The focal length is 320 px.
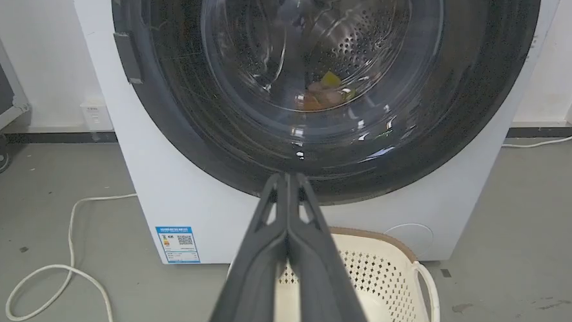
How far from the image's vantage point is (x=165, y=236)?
62.2cm

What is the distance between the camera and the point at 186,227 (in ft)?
1.995

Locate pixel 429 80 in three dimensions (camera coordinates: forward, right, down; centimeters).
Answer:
(41.1, 19.0, -10.6)

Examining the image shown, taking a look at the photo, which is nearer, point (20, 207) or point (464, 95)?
point (464, 95)

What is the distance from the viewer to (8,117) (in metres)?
1.004

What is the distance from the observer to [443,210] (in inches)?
22.79

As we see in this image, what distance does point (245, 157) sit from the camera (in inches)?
18.86

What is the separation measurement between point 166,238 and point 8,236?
50.7 centimetres

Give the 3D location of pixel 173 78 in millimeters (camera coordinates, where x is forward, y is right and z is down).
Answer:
(418, -147, -108)

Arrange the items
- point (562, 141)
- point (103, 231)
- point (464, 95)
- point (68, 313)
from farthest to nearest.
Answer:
point (562, 141) → point (103, 231) → point (68, 313) → point (464, 95)

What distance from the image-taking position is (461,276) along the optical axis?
0.669m

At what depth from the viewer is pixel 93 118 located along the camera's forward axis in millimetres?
1091

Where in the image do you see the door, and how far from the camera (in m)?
(326,35), 0.439 m

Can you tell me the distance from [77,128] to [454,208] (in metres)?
1.222

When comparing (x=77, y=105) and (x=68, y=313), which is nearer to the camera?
(x=68, y=313)

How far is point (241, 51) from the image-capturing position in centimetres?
44.9

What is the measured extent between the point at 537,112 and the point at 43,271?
152.9 cm

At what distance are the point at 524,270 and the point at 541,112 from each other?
2.212ft
